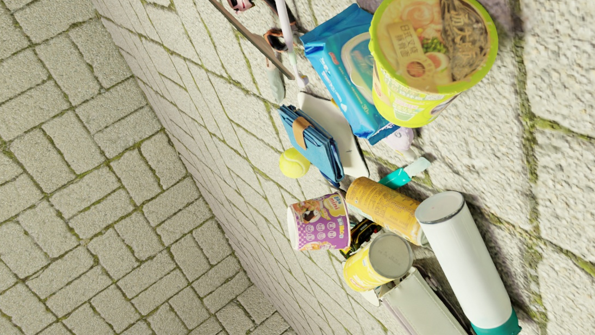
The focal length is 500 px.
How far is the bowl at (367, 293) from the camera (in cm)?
102.9
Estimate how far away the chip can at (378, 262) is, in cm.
83.5
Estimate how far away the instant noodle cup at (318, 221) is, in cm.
91.4
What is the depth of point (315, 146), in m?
0.818
